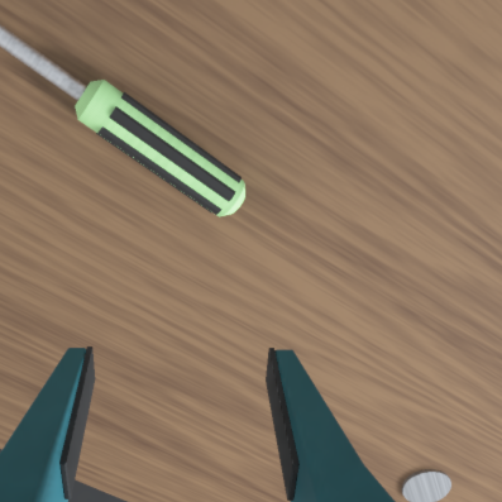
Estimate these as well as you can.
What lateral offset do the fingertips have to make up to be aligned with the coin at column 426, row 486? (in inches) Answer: The lateral offset of the coin at column 426, row 486 from the gripper fingertips is 4.6 in right.
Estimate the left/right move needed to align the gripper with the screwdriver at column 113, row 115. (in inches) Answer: The side-to-side move that centers the gripper on the screwdriver at column 113, row 115 is 0.8 in left.
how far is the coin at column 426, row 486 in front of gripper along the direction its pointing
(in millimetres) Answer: In the pointing direction, the distance still to close between the jaws and the coin at column 426, row 486 is 93 mm.
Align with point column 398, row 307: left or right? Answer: Point column 398, row 307 lies to the gripper's right.
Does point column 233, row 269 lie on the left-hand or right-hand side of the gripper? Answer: Aligning the TCP with point column 233, row 269 requires a shift to the right.
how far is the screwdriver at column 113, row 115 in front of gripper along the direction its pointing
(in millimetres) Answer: In the pointing direction, the distance still to close between the jaws and the screwdriver at column 113, row 115 is 77 mm.
